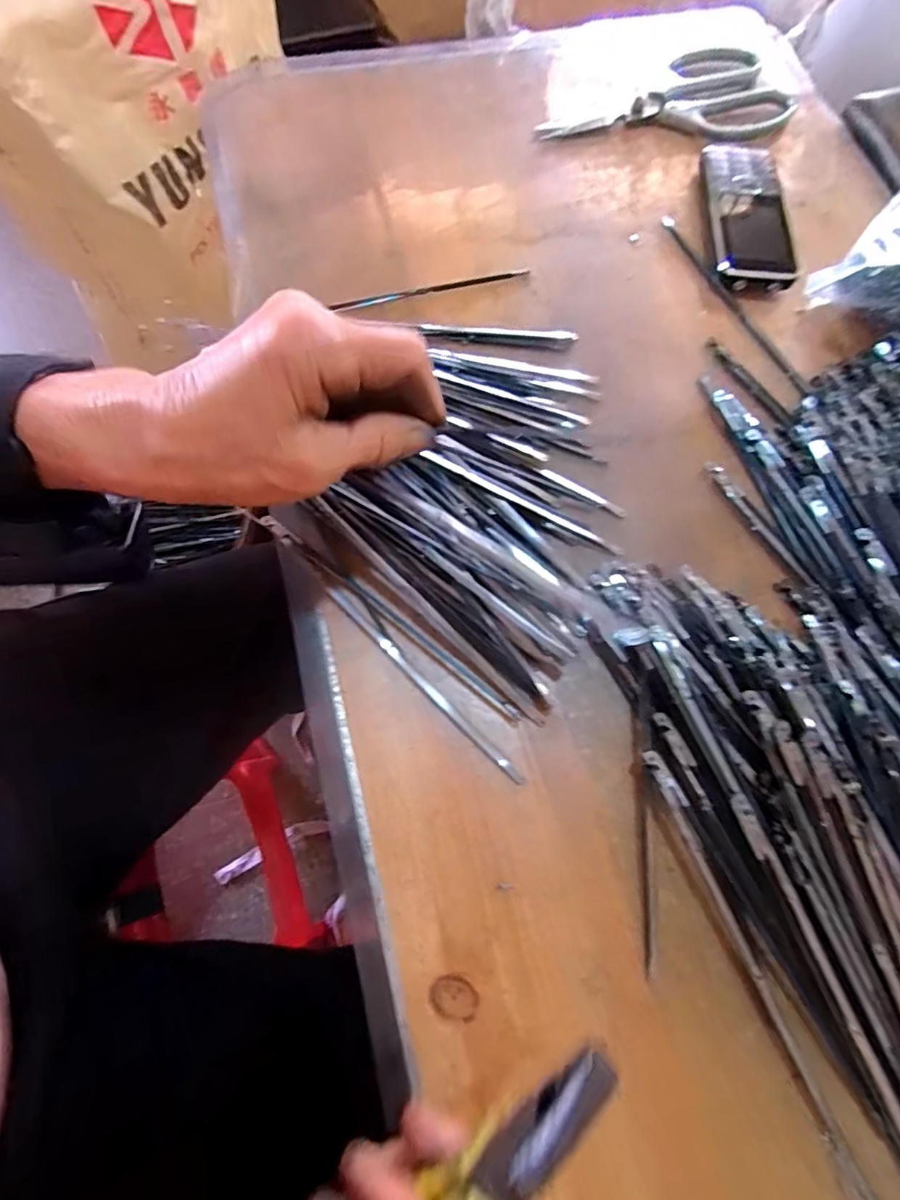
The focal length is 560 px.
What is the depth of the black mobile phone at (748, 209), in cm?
38.7
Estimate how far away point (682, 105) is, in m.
0.42
